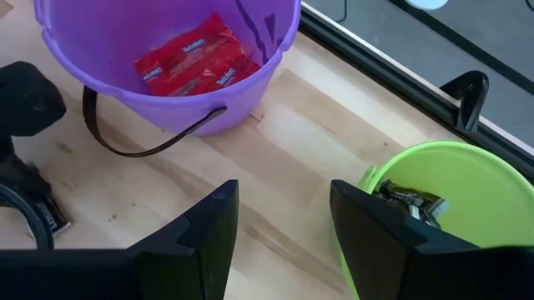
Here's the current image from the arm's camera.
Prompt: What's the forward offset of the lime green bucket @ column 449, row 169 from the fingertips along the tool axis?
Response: 11.4 cm.

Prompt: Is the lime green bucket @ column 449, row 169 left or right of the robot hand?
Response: Right.

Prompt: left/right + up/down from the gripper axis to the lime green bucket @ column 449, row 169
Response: Right: 14.6 cm, then down: 4.2 cm.

